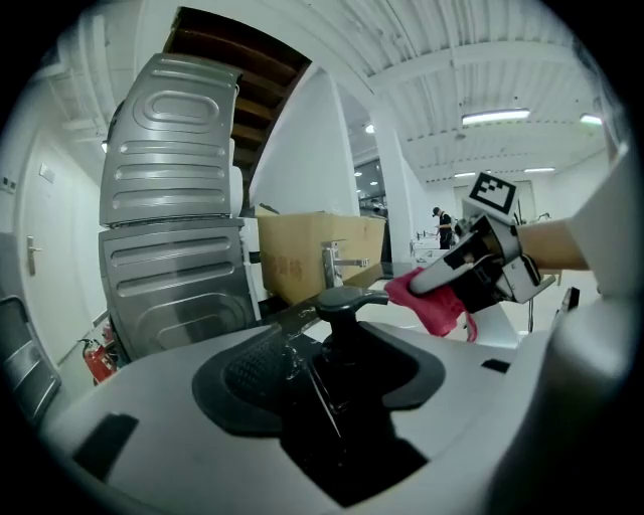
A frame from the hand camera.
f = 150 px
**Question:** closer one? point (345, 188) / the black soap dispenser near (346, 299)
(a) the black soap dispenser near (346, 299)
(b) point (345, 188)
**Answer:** (a) the black soap dispenser near (346, 299)

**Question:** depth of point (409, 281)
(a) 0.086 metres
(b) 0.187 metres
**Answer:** (b) 0.187 metres

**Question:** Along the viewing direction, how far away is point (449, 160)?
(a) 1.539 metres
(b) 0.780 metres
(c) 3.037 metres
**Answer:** (c) 3.037 metres

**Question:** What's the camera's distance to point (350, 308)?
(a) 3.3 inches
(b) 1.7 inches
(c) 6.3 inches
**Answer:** (a) 3.3 inches

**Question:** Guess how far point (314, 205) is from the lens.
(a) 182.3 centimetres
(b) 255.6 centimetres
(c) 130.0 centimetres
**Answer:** (c) 130.0 centimetres

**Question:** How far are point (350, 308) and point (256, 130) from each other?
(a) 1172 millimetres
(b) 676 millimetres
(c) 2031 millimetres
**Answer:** (c) 2031 millimetres

